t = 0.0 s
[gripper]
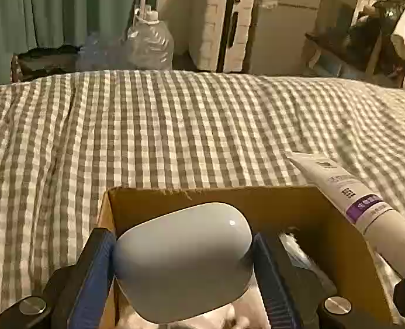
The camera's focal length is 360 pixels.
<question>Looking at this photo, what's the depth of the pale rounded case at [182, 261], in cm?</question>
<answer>Roughly 11.0 centimeters</answer>
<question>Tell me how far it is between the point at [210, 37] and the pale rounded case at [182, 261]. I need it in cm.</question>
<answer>Roughly 193.7 centimeters</answer>
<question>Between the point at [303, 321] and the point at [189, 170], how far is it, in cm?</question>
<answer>Roughly 38.3 centimeters</answer>
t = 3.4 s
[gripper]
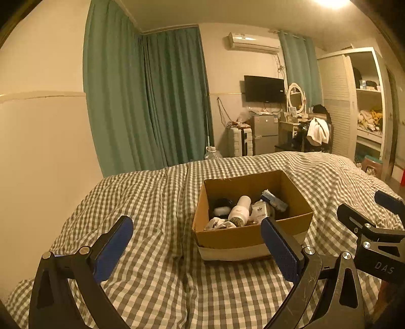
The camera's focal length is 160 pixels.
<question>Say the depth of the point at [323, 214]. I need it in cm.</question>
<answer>Roughly 29.3 centimeters</answer>
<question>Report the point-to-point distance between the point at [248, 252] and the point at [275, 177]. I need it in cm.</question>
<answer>Roughly 21.3 centimeters</answer>
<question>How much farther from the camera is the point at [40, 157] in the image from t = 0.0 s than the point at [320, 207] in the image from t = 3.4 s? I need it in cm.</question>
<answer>11.4 centimeters</answer>
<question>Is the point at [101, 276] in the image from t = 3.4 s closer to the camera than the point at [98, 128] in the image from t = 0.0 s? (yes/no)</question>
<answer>Yes</answer>
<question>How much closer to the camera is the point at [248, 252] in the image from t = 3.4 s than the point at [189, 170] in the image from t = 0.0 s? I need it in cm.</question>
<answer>21.0 centimeters</answer>
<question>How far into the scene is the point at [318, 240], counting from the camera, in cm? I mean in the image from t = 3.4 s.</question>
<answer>Roughly 24.7 centimeters</answer>
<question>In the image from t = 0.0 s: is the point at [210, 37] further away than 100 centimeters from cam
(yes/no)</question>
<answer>Yes</answer>
